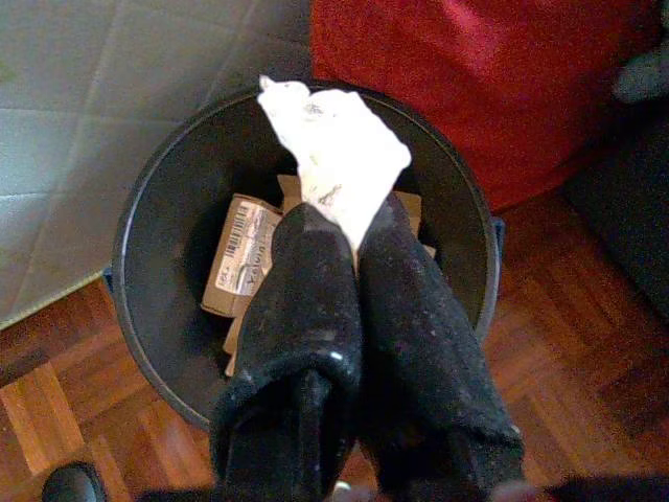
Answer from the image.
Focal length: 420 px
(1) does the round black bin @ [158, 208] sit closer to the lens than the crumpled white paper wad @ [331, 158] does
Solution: No.
